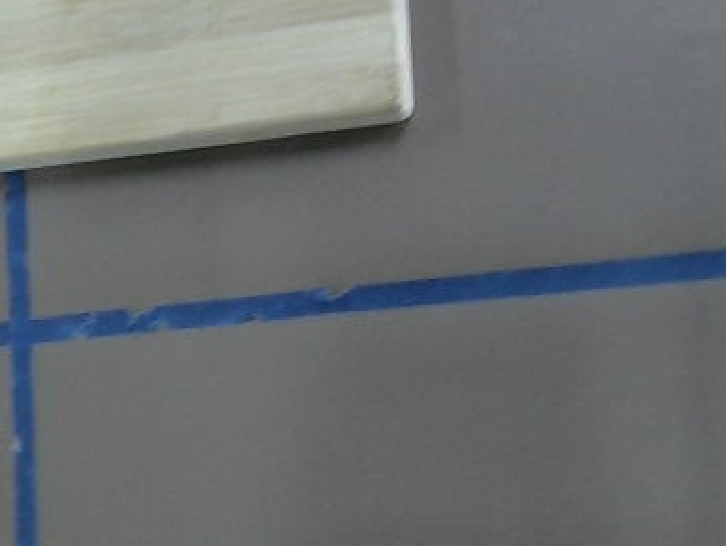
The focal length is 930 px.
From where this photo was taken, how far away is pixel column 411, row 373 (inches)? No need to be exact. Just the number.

13

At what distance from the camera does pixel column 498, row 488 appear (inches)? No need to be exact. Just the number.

13

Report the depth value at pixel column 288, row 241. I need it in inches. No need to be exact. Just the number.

14

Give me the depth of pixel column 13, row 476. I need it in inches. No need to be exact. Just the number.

15

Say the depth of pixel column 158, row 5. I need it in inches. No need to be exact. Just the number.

14

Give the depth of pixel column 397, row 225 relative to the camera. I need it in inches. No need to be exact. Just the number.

14

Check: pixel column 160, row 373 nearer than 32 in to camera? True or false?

true

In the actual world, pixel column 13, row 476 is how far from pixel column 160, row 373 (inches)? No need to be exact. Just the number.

3

